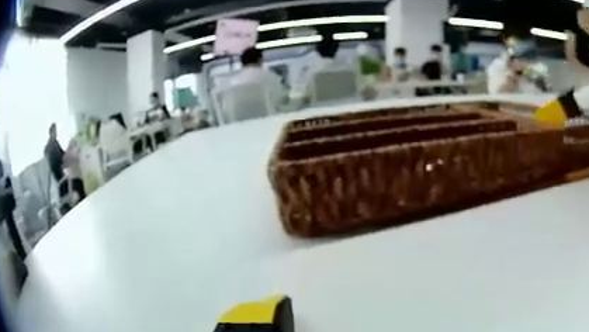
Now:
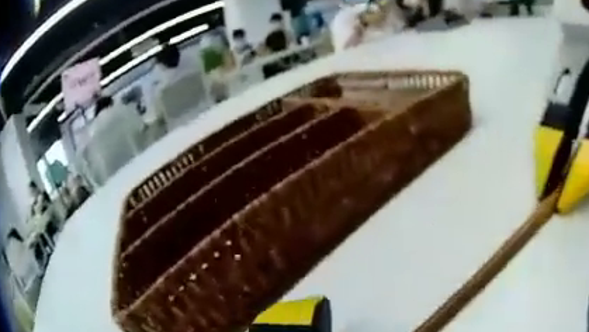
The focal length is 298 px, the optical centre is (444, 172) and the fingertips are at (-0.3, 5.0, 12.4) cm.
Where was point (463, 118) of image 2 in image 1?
out of view
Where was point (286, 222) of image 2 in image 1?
[456, 168]
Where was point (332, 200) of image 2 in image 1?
[492, 171]
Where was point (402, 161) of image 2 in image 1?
[552, 167]
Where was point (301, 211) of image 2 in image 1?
[470, 166]
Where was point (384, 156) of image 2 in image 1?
[540, 158]
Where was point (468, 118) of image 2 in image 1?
out of view
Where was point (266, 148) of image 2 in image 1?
[442, 124]
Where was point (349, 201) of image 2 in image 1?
[501, 179]
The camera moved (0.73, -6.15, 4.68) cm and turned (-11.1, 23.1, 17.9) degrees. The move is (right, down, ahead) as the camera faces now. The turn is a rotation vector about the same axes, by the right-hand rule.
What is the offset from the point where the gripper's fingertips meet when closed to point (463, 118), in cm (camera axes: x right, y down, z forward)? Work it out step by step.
Same point in image 1: out of view, so can't triangulate
Depth by eye ≈ 28.0 cm
Right of the camera = (x - centre x) · depth / focal length = (463 - 444) · 28.0 / 298 = 1.8 cm
Down from the camera = (y - centre y) · depth / focal length = (118 - 172) · 28.0 / 298 = -5.1 cm
From the fingertips = (right, down, depth) - fingertips = (1.8, -5.1, 28.0) - (-0.3, 5.0, 12.4) = (2.1, -10.1, 15.6) cm
Would closing now pinch that exact spot? no
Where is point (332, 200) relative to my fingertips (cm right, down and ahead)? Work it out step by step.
Same point in image 1: (492, 171)
Lens distortion: small
With the camera's turn undone = (492, 171) rotated by (11.1, -23.1, -17.9) degrees = (359, 116)
Shift in y = 116 - 200 = -84 px
Pixels from centre = 116 - 172 = -56 px
Depth = (focal length · move down - pixels from centre · move ahead) / shift = (298 · (-6.15) - (-56) · 4.68) / (-84) = (-1832.7 - (-262.08)) / (-84) = -1570.62 / (-84) = 18.7 cm
Right of the camera ≈ -7.4 cm
Down from the camera ≈ 1.8 cm
From the fingertips = (right, down, depth) - fingertips = (-7.4, 1.8, 18.7) - (-0.3, 5.0, 12.4) = (-7.1, -3.2, 6.3) cm
Would closing now pinch that exact spot? no
